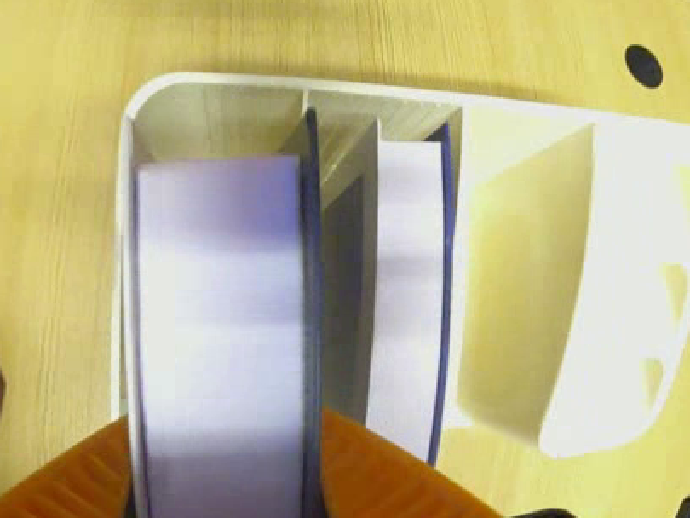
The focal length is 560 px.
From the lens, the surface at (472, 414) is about 41.2 cm away.
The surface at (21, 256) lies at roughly 37.1 cm from the camera.
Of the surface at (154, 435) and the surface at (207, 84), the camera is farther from the surface at (207, 84).
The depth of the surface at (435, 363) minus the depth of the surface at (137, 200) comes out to 10.3 cm.
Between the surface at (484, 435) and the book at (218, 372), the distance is 38.0 cm.
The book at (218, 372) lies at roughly 10.5 cm from the camera.
